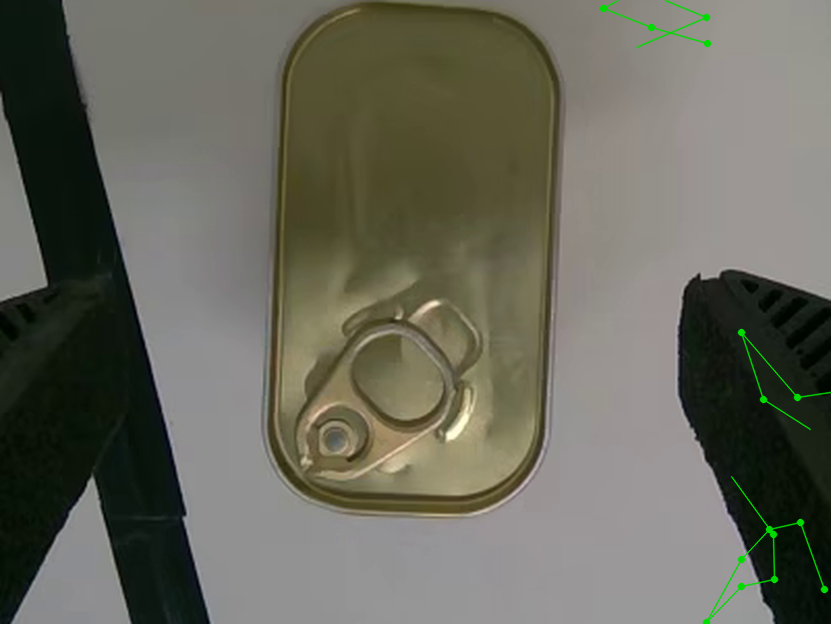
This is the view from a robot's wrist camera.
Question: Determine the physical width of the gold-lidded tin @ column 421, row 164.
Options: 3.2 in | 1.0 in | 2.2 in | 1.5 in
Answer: 2.2 in

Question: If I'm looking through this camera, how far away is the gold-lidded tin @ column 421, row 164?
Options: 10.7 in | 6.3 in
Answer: 6.3 in

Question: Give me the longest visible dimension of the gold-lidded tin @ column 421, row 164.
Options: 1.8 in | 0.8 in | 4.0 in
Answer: 4.0 in

